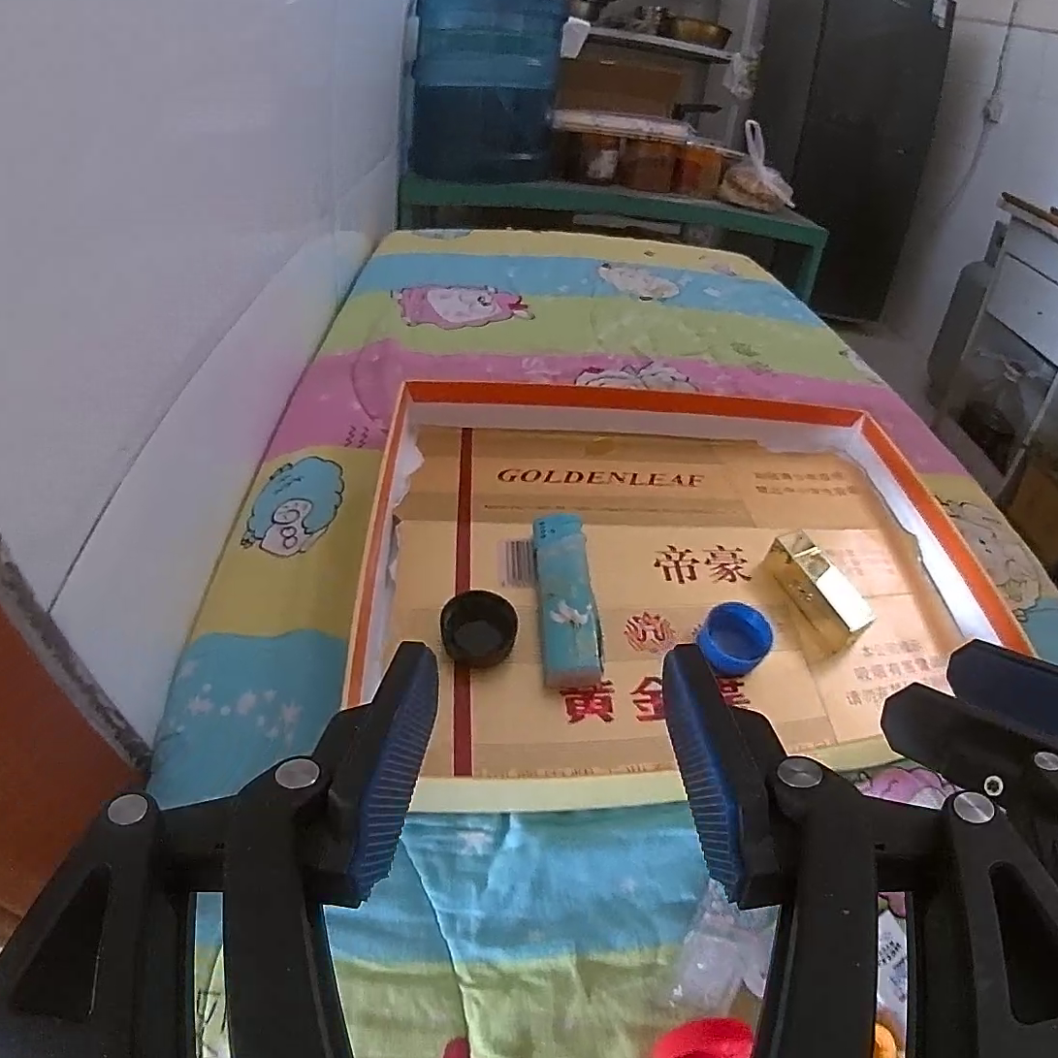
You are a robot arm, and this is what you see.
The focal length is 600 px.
the black cap at (476, 619) width across: 0.030 metres
the blue cap at (735, 636) depth (from camera): 0.243 metres
